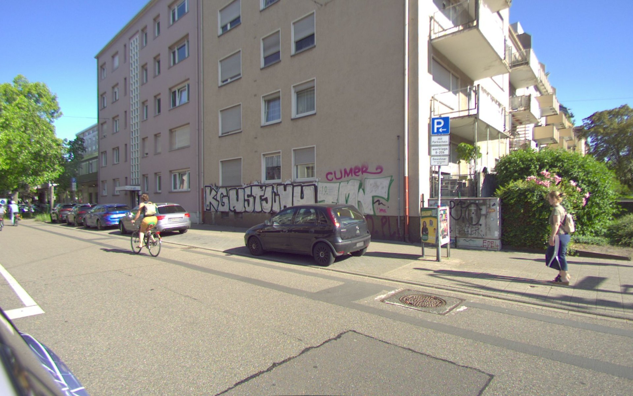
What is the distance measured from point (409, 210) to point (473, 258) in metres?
3.11

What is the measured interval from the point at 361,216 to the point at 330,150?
5357 mm

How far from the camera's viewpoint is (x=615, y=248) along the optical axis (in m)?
7.89

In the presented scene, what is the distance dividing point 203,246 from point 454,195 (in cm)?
876

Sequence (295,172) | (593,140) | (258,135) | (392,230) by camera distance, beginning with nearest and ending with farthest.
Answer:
(392,230) → (295,172) → (258,135) → (593,140)

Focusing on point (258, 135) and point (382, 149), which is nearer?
point (382, 149)

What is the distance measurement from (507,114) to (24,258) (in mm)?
17531

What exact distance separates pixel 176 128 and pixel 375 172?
15.6 m

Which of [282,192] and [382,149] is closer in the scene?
[382,149]

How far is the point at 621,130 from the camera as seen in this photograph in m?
48.2

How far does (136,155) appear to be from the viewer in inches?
1054

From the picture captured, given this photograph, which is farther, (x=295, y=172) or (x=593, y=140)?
(x=593, y=140)

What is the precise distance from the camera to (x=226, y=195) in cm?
1802

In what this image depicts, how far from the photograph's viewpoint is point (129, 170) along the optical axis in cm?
2737

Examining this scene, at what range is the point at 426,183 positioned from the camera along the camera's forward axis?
11019mm

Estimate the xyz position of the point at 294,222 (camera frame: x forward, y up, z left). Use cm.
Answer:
(829, -64, 43)

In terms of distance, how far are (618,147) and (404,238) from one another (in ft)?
212

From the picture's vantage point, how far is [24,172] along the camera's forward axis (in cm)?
3676

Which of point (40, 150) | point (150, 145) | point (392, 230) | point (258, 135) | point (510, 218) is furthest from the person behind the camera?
point (40, 150)

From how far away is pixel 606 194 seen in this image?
9267 millimetres

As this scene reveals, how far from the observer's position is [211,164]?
745 inches

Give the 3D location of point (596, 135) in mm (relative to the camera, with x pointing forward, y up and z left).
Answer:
(55281, 9962, -47827)

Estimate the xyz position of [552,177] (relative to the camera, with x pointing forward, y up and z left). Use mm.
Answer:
(8606, 491, -6304)
